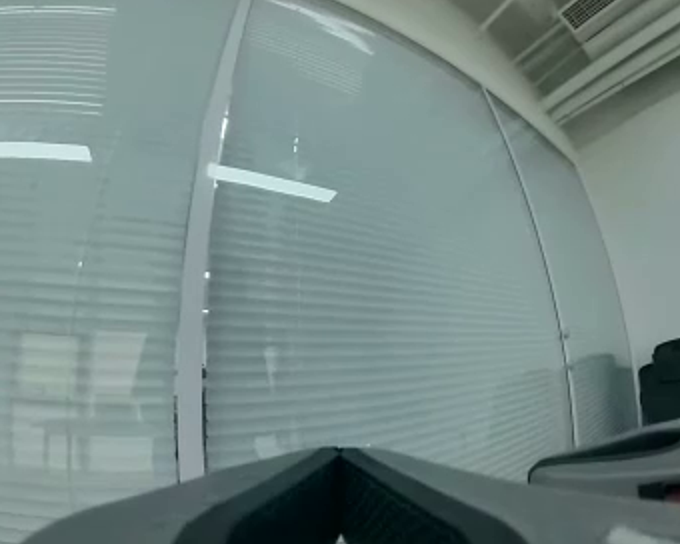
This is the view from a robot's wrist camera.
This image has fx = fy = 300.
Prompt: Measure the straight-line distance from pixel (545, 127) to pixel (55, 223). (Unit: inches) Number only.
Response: 87.2

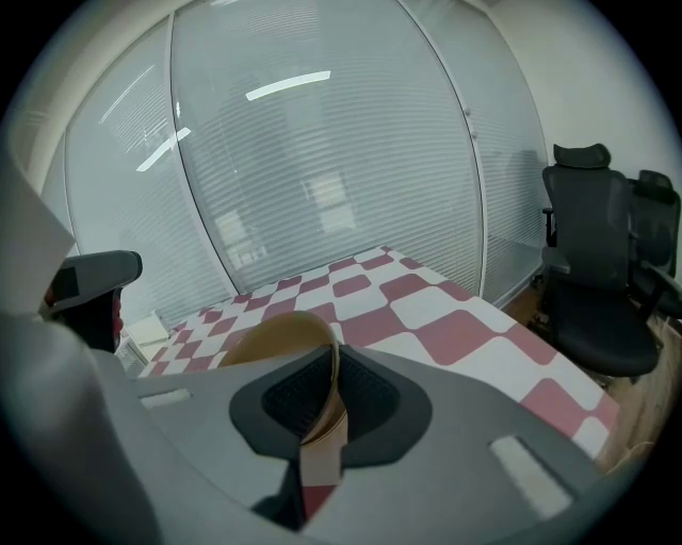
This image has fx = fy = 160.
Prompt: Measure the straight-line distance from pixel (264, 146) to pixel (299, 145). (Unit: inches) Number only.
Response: 4.1

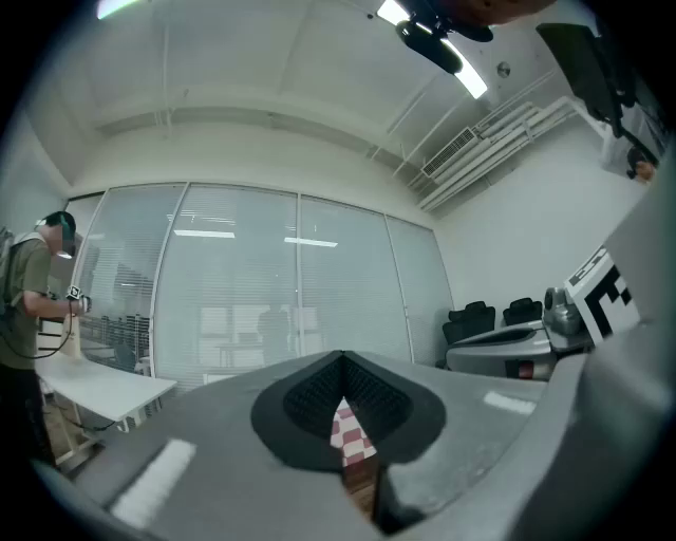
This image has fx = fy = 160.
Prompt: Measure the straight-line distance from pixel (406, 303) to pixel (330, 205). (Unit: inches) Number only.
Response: 50.5

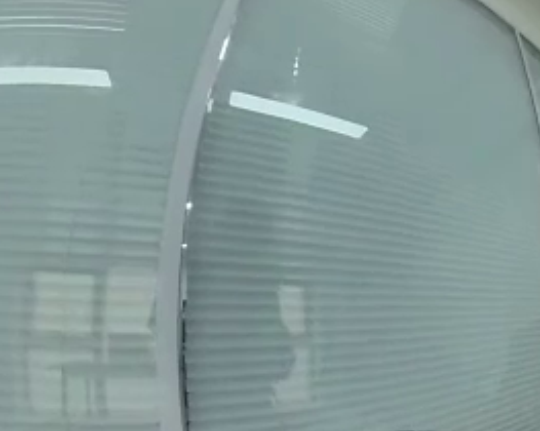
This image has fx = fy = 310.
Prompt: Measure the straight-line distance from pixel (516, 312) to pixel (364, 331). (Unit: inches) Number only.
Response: 17.7

